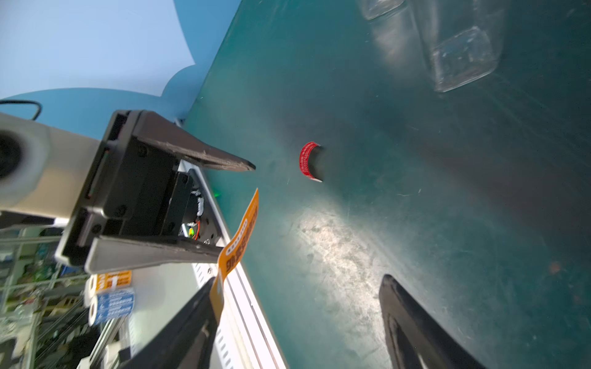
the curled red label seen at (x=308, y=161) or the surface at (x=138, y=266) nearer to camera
surface at (x=138, y=266)
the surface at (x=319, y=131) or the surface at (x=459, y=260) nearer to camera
surface at (x=459, y=260)
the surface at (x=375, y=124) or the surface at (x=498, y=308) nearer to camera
surface at (x=498, y=308)
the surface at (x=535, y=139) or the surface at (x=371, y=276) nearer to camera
surface at (x=535, y=139)
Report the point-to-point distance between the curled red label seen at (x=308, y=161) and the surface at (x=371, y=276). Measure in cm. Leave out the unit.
16.0
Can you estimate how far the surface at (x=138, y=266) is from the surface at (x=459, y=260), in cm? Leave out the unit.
25.7
